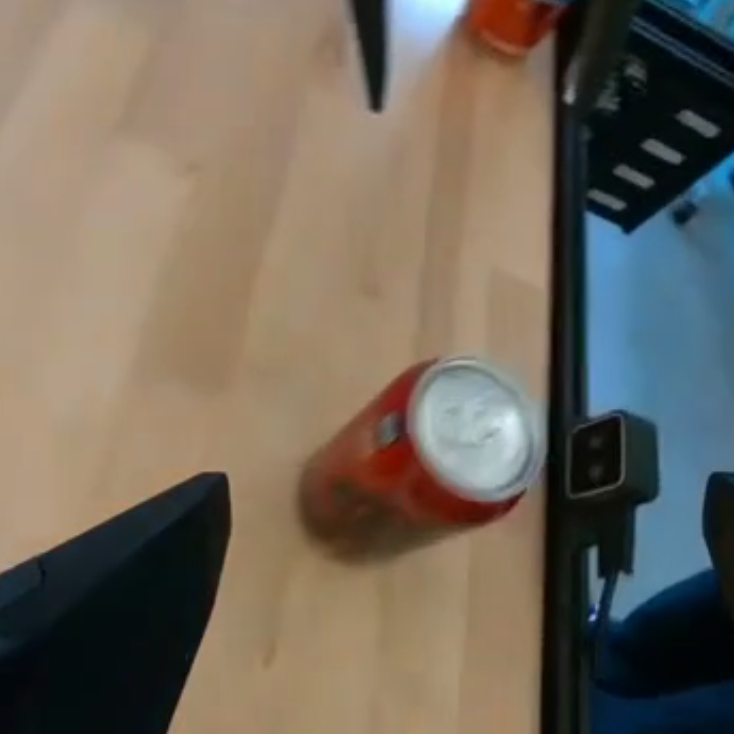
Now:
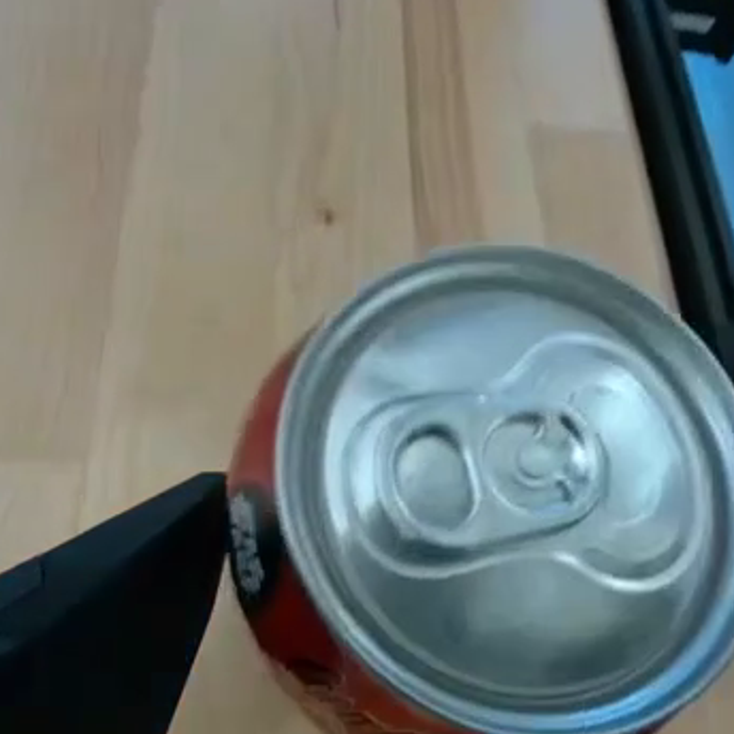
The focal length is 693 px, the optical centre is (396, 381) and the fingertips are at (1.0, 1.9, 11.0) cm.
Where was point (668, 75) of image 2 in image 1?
[574, 260]
